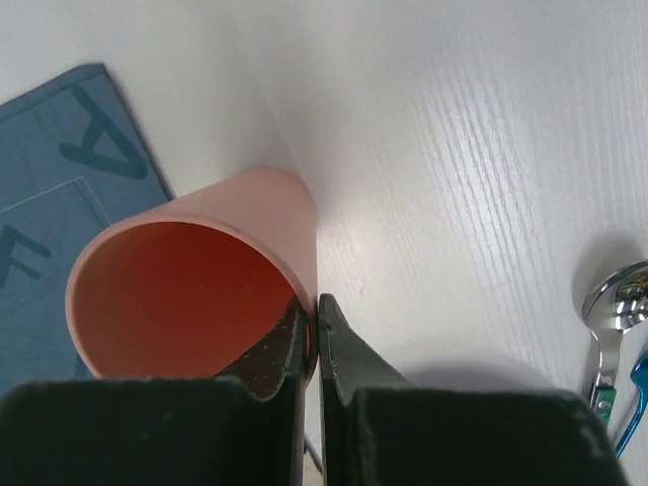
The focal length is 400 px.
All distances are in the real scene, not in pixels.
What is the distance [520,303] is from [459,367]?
0.062 m

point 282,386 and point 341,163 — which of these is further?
point 341,163

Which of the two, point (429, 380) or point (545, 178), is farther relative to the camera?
point (429, 380)

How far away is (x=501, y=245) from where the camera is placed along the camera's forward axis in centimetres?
24.0

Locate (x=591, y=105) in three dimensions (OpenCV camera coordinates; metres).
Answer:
(0.141, -0.074, 0.207)

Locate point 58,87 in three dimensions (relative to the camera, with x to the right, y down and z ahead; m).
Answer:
(-0.160, -0.096, 0.236)

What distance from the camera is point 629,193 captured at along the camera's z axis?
0.220m

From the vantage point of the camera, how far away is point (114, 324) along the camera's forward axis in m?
0.148

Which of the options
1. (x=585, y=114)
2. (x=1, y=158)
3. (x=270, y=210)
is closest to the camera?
(x=270, y=210)

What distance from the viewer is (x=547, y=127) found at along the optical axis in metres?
0.213

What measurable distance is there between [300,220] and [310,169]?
2.46 inches

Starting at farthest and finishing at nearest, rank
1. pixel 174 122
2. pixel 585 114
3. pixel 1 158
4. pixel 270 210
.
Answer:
pixel 1 158 > pixel 174 122 > pixel 585 114 > pixel 270 210

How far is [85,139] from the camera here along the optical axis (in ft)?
0.806

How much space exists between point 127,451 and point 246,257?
0.673ft

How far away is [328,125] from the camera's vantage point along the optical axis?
0.226 metres

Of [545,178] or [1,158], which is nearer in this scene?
[545,178]

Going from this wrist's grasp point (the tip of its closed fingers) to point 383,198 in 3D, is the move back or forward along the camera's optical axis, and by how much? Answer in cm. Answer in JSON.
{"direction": "forward", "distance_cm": 8.9}

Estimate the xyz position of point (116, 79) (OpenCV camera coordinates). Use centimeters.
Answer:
(-12.2, -9.8, 23.1)

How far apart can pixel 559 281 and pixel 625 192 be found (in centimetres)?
6.2

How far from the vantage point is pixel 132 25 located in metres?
0.219

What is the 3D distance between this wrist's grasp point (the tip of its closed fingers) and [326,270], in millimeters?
112

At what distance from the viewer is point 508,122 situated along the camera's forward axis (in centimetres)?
21.4

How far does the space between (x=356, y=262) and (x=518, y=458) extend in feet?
0.741

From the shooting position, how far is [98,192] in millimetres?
258

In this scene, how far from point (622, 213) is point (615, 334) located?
3.05 inches

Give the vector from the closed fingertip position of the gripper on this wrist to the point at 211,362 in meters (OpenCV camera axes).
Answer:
(-0.045, 0.031, 0.023)

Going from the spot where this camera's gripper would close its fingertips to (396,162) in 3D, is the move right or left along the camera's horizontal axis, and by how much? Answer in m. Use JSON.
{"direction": "right", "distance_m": 0.046}
